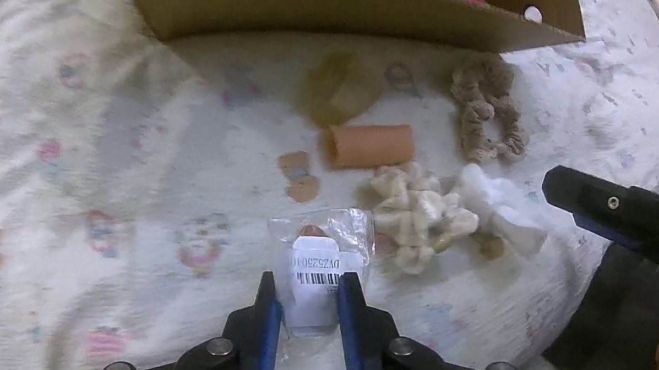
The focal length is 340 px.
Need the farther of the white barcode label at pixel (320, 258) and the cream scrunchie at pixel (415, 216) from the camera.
the cream scrunchie
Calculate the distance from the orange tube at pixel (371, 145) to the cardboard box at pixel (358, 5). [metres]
0.078 metres
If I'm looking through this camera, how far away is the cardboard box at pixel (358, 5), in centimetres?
15.0 centimetres
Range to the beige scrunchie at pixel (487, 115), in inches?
7.8 inches
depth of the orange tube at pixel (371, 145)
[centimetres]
18.8 centimetres
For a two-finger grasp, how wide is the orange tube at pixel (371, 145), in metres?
0.025 metres
